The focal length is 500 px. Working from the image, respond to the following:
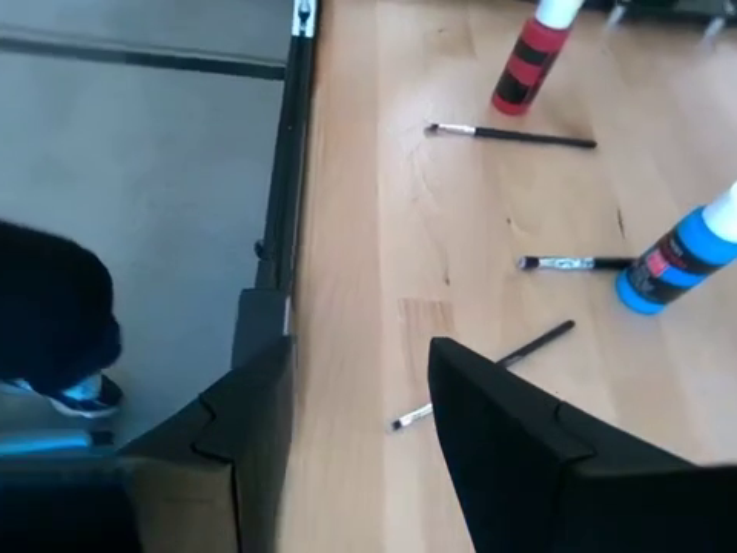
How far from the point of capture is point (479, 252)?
0.353 metres

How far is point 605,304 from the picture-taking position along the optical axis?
34.9 cm

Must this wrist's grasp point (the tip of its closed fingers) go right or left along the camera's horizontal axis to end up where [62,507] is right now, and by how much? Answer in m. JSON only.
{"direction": "left", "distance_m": 0.021}

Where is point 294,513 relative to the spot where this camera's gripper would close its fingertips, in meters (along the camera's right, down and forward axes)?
(-0.038, 0.101, 0.138)

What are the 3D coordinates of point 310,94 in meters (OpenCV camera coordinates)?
(-0.049, -0.151, 0.411)

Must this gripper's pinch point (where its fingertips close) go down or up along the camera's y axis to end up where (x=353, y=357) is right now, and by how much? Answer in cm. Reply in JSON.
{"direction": "down", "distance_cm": 3.0}

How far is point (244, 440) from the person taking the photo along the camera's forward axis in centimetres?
6.2

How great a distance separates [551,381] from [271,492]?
0.264 meters

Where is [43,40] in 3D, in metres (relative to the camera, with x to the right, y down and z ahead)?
(-1.101, -0.801, 1.574)

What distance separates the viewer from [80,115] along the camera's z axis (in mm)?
1440

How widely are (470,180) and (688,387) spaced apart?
0.195 m

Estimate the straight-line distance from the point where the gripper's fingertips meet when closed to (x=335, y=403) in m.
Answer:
0.180

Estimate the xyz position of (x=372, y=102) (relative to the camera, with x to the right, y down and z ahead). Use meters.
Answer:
(0.002, -0.145, 0.416)

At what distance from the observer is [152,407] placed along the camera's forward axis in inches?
41.43

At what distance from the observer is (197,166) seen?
1.417 meters

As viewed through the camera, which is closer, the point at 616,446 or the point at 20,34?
the point at 616,446

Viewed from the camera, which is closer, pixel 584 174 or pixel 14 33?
pixel 584 174

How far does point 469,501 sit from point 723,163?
474 mm

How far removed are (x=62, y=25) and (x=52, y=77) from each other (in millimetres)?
273

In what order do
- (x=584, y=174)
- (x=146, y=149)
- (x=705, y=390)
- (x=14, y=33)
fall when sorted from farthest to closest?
1. (x=14, y=33)
2. (x=146, y=149)
3. (x=584, y=174)
4. (x=705, y=390)

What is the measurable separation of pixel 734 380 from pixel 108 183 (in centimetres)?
142.1

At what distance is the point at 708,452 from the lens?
307 mm

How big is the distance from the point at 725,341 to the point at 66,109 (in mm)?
1688

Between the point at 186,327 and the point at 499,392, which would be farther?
the point at 186,327

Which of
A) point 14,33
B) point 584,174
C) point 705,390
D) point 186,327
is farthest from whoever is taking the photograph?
point 14,33

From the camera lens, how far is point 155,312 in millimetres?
1164

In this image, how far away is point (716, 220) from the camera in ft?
0.935
